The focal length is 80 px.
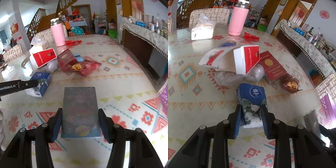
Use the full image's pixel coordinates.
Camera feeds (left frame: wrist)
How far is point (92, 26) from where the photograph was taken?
3.47 metres

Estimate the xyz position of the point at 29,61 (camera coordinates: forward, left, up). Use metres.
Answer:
(0.207, 0.175, 0.077)

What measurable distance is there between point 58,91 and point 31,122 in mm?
104

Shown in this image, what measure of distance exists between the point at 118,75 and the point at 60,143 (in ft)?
0.71

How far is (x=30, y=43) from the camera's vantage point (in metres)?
2.23

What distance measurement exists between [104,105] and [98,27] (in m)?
4.01

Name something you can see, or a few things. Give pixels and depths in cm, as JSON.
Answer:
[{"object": "flat grey foil packet", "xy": [80, 103], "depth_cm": 12.0}]

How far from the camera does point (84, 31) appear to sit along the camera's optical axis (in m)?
2.48

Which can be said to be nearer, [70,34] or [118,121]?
[118,121]

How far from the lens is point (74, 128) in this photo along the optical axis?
9.1 centimetres

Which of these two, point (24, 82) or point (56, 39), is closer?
point (24, 82)

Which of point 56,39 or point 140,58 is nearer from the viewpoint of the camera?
point 56,39

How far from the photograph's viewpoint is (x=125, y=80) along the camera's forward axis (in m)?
0.20

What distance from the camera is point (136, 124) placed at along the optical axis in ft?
0.38

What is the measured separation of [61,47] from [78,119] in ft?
1.37

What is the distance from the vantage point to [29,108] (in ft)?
0.53

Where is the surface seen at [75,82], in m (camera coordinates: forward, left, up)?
(0.207, 0.022, 0.004)

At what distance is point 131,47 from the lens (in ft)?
3.78
